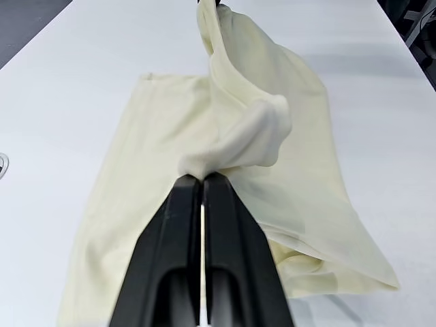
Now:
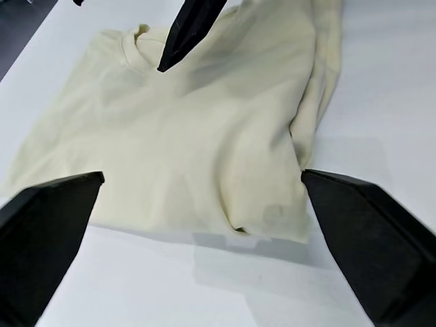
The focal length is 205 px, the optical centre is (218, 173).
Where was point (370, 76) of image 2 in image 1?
[337, 118]
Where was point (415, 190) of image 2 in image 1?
[361, 174]
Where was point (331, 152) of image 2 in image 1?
[321, 153]
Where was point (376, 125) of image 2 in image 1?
[342, 143]
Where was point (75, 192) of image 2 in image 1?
on the gripper
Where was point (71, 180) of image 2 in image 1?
on the gripper
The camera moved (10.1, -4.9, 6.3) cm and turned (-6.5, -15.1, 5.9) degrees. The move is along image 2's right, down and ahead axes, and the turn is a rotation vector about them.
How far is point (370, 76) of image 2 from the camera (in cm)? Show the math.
Same point in image 1: (337, 118)
Lens distortion: small
With the camera's turn undone = (337, 118) rotated by (6.5, 15.1, -5.9) degrees = (423, 57)
Parallax in x = 423 - 370 = 53 px
Pixels from centre = 423 - 218 = 205 px
Depth = (focal length * move right - pixels from centre * move ahead) / parallax = (205 * 10.1 - 205 * 6.3) / 53 = (2070.5 - 1291.5) / 53 = 779 / 53 = 14.7 cm
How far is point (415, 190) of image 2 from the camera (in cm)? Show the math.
Same point in image 1: (361, 174)
Lens distortion: small
With the camera's turn undone = (361, 174) rotated by (6.5, 15.1, -5.9) degrees = (463, 125)
Parallax in y = 125 - 190 = -65 px
Pixels from centre = 125 - 173 = -48 px
Depth = (focal length * move down - pixels from centre * move ahead) / parallax = (205 * (-4.9) - (-48) * 6.3) / (-65) = (-1004.5 - (-302.4)) / (-65) = -702.1 / (-65) = 10.8 cm
